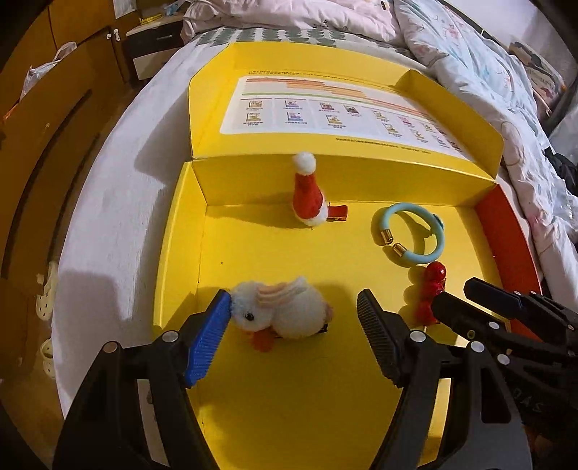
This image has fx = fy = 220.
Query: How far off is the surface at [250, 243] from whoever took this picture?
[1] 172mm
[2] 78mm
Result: 1
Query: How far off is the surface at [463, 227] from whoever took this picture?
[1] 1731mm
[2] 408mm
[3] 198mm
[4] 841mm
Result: 3
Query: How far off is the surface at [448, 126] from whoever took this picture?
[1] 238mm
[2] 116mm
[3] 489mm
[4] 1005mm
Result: 1
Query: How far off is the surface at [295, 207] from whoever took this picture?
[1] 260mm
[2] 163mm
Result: 2
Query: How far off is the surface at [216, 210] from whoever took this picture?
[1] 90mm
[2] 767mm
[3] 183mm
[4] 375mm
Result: 3
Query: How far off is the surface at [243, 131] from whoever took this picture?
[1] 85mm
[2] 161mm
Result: 2
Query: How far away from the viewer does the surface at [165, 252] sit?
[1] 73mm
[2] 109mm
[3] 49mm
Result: 2
